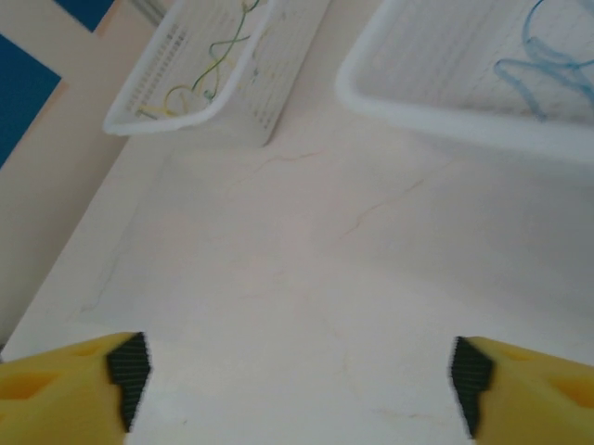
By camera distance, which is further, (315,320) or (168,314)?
(168,314)

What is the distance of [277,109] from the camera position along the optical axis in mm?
449

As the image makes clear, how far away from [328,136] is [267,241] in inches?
5.20

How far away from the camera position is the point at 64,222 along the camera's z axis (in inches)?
27.79

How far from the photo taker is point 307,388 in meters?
0.286

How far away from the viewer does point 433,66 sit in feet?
1.002

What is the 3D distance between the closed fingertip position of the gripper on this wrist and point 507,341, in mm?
193

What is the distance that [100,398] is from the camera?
0.243ft

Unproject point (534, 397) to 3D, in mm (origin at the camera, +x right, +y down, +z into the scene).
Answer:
(42, 31, 64)

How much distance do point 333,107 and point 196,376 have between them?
0.321 metres

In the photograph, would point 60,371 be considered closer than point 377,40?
Yes

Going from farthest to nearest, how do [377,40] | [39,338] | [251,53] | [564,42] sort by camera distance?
[39,338] > [251,53] > [564,42] > [377,40]

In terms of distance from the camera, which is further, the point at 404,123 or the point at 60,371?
the point at 404,123

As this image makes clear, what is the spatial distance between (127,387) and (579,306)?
0.811 feet

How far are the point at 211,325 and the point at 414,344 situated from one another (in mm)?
205

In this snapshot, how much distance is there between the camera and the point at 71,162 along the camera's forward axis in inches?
27.62

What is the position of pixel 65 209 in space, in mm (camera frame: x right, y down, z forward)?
(-447, -26, 704)

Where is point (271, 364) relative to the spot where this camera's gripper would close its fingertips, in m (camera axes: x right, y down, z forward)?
(-0.022, 0.089, 0.219)

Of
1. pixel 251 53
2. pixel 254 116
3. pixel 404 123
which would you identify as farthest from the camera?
pixel 254 116

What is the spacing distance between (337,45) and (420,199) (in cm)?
26.6

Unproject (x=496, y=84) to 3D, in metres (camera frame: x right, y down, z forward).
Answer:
(0.170, -0.117, 0.306)

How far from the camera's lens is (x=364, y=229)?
0.322 meters

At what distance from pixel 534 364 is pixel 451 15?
0.318 metres

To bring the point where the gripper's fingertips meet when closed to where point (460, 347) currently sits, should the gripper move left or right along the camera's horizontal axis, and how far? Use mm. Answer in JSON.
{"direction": "right", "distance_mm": 41}

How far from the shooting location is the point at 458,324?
0.813 ft

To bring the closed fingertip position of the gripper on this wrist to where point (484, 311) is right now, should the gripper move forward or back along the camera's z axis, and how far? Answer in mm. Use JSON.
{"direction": "forward", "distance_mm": 149}

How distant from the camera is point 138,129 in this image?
42.9cm
